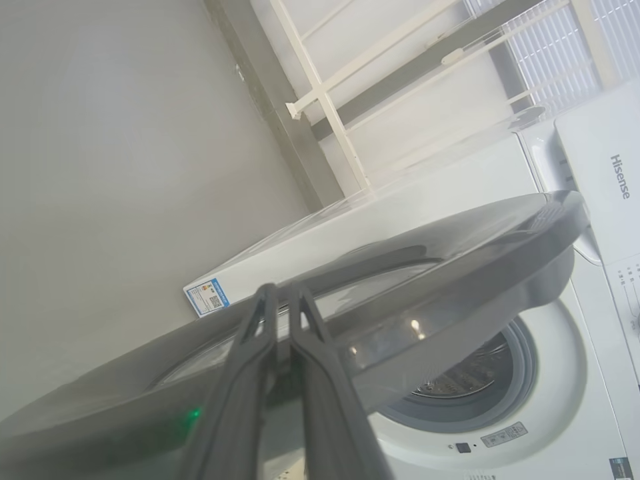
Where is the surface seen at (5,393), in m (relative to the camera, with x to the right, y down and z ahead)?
(-0.460, 0.223, 0.410)

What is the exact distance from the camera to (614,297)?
455 millimetres

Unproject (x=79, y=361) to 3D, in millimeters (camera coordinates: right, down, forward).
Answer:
(-405, 204, 498)

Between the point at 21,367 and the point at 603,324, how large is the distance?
85.8 cm

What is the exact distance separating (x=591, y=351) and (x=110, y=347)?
2.535 feet

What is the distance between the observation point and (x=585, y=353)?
1.619ft

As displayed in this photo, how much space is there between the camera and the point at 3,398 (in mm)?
404

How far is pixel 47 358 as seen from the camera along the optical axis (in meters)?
0.464

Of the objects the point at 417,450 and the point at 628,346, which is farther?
the point at 417,450

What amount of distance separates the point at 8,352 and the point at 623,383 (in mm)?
926

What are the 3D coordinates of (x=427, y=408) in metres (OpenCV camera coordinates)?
(0.205, 0.325, 0.625)

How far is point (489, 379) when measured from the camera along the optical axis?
1.876ft

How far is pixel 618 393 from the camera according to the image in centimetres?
49.8

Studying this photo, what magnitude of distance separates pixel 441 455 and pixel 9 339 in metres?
0.792

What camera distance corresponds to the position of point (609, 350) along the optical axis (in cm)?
48.3

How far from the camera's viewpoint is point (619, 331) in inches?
18.50

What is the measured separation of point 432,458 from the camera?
645 millimetres

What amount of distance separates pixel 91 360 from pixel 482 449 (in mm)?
728

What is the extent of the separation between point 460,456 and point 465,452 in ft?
0.041

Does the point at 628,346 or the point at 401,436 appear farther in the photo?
the point at 401,436
